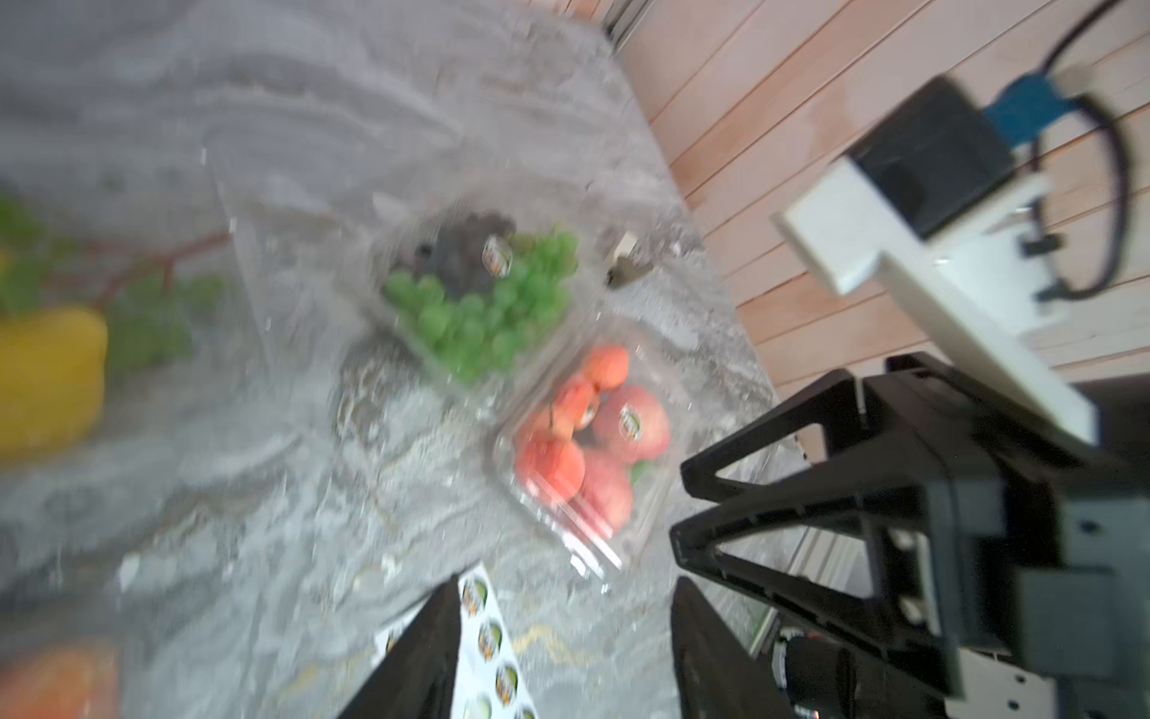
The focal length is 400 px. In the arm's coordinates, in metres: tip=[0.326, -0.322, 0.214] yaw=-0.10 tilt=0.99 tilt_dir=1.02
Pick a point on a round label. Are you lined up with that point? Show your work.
Round label: pixel (495, 256)
Going straight down, the gripper lands at: (386, 564)
Offset right in the image ~ 0.028 m
Offset up in the image ~ 0.180 m
Image right, in the arm's axes = (cos(yaw), sin(yaw)) = (cos(-0.10), sin(-0.10)) = (0.995, -0.100)
Image up, in the arm's axes = (-sin(yaw), cos(yaw)) = (0.100, 0.995)
Move = offset right * image right + offset up * image up = 0.028 * (0.995, -0.100) + 0.180 * (0.100, 0.995) = (0.046, 0.176) m
New position = tip + move = (0.326, -0.322) + (0.046, 0.176) = (0.372, -0.146) m
Length of the move = sqrt(0.046**2 + 0.176**2) = 0.182 m
Lined up (within 0.02 m)? 0.182 >= 0.02, so no
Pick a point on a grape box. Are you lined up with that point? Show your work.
Grape box: pixel (480, 298)
Going straight down, the gripper lands at: (386, 564)
Offset right in the image ~ 0.027 m
Offset up in the image ~ 0.159 m
Image right, in the arm's axes = (cos(yaw), sin(yaw)) = (cos(-0.10), sin(-0.10)) = (0.995, -0.100)
Image up, in the arm's axes = (-sin(yaw), cos(yaw)) = (0.100, 0.995)
Move = offset right * image right + offset up * image up = 0.027 * (0.995, -0.100) + 0.159 * (0.100, 0.995) = (0.043, 0.156) m
New position = tip + move = (0.326, -0.322) + (0.043, 0.156) = (0.369, -0.166) m
Length of the move = sqrt(0.043**2 + 0.156**2) = 0.162 m
Lined up (within 0.02 m)? 0.162 >= 0.02, so no
